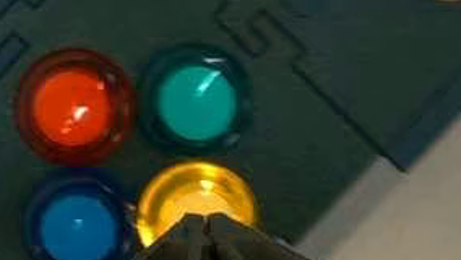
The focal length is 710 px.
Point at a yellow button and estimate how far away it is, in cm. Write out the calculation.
Position in the image: (197, 194)
Edge pixels: (136, 208), (250, 190)
Size in pixels = sqrt((250 - 136)**2 + (208 - 190)**2) = 115 px
Real size ~ 3.2 cm
Depth = focal length * real size / size in pixels = 710 * 3.2 / 115 = 19.8 cm
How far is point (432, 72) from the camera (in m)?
0.199
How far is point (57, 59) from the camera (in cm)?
19.1
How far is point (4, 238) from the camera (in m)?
0.198
